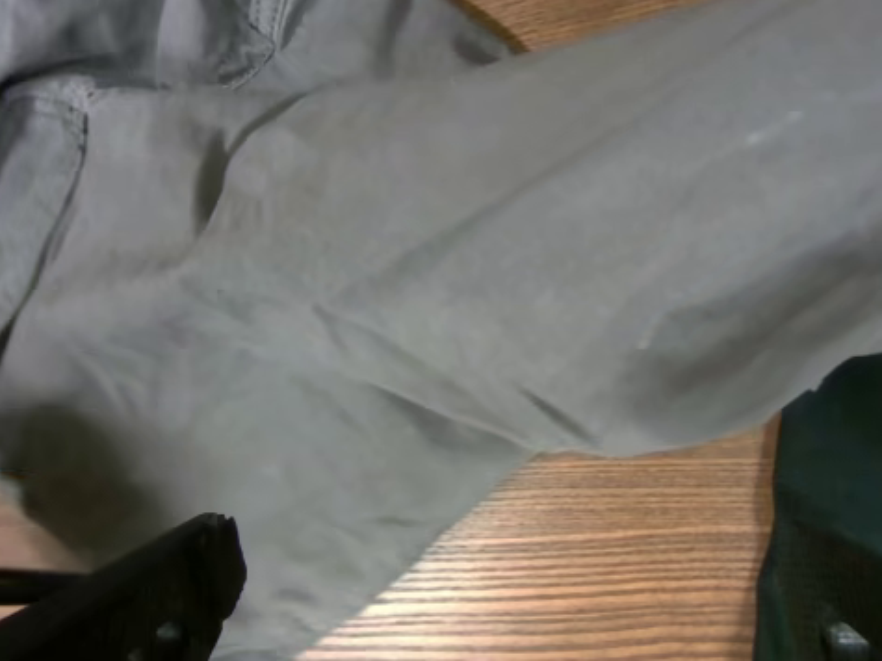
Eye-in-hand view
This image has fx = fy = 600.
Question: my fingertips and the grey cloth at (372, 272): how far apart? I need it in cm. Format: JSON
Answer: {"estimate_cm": 16.4}

